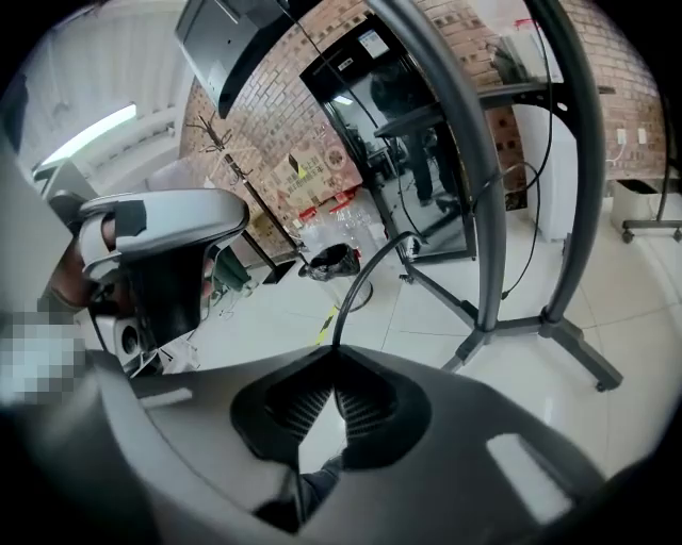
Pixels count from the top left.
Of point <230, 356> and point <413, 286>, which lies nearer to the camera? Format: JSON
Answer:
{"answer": "point <413, 286>"}
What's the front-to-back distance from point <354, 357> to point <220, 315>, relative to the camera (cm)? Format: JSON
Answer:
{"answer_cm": 183.5}
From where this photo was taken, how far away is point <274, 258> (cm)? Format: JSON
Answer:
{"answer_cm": 220.8}
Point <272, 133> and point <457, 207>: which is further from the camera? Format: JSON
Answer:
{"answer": "point <272, 133>"}
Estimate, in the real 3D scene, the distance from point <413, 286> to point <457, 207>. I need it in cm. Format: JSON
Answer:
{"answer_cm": 38.9}
